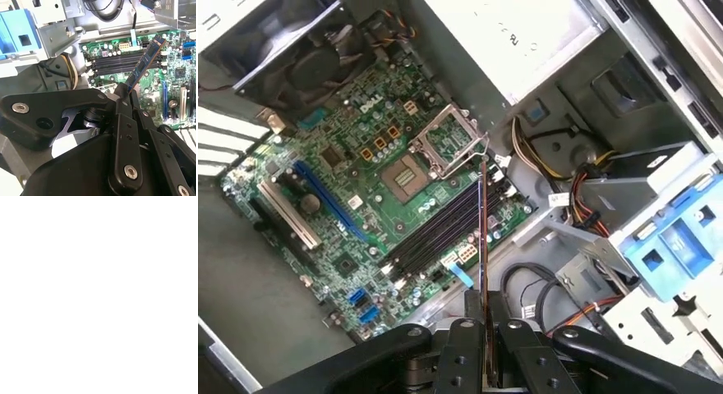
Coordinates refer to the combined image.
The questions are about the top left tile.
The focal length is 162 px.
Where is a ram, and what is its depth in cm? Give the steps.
Position in the image: (147, 61)
Edge pixels: (128, 87), (161, 37)
Span in the image = sqrt((161 - 128)^2 + (87 - 37)^2) = 60 px
Actual span ≈ 5.3 cm
Depth = focal length * actual span / span in the image = 162 * 5.3 / 60 = 14.3 cm
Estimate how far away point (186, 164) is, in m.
0.093
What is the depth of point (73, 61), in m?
0.346
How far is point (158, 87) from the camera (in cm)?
36.3
